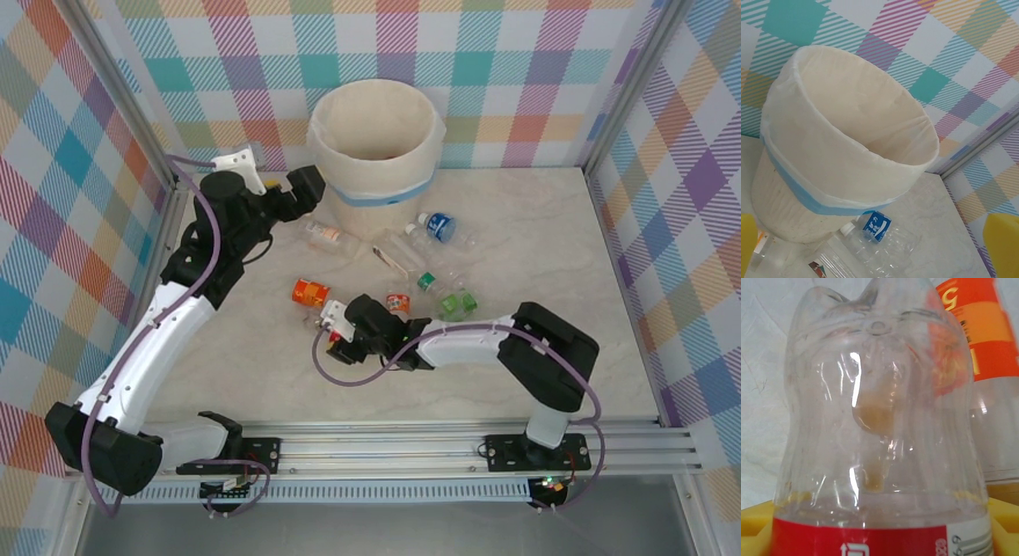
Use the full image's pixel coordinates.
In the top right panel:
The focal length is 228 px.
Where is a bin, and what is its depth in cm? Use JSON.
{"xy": [819, 150], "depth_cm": 26.6}
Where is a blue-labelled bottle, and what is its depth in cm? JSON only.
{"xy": [878, 227], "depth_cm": 50.9}
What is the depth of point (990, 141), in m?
0.802
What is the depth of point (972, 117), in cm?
72.7
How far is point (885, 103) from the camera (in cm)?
48.1
